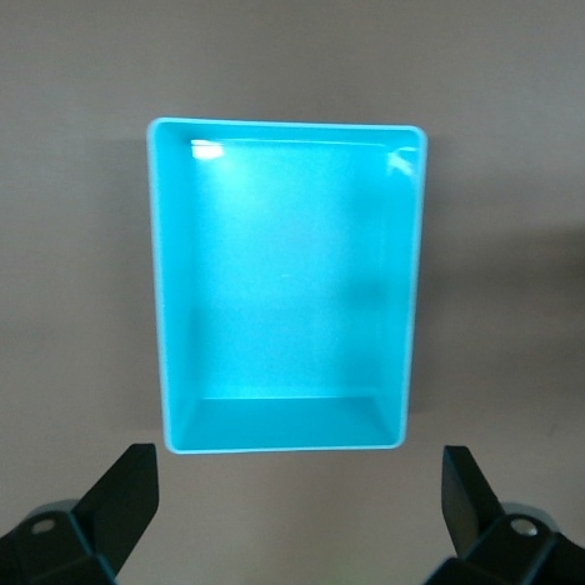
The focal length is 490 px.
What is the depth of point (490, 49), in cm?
51.9
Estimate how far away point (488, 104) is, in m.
0.533
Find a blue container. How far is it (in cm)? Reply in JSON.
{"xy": [285, 225], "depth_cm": 54.2}
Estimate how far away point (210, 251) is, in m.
0.541
